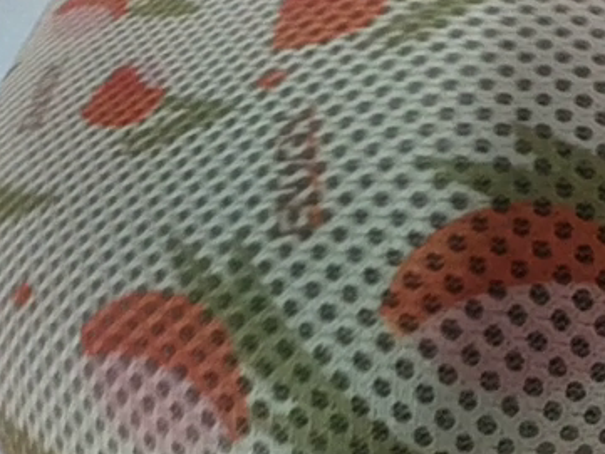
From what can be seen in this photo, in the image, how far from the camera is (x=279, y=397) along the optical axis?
0.253 ft

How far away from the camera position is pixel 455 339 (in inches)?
2.83

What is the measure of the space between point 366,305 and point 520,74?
0.043 m

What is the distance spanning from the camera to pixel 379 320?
0.075 meters

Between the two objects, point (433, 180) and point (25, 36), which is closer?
point (433, 180)

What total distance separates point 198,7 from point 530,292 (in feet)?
0.303

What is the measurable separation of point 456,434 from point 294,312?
1.09 inches

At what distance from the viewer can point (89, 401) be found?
3.61 inches

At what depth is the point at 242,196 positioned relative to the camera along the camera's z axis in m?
0.092

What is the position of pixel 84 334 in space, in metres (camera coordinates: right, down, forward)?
(-0.038, 0.018, 0.096)

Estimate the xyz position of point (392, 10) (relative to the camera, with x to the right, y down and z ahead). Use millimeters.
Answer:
(15, -39, 98)

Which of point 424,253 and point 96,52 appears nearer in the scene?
point 424,253

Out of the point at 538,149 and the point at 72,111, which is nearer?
the point at 538,149

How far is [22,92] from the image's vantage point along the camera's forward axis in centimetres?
13.6

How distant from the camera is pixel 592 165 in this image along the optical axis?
0.243 ft

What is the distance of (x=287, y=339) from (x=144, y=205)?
0.127ft

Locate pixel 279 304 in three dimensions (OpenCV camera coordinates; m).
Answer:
(-0.003, 0.011, 0.082)

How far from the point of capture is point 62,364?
9.6 centimetres

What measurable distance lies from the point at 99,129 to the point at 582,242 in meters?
0.093

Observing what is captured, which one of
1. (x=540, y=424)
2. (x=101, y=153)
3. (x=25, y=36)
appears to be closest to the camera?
(x=540, y=424)

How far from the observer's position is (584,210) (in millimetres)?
73

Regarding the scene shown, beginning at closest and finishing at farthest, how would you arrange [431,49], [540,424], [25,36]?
[540,424], [431,49], [25,36]
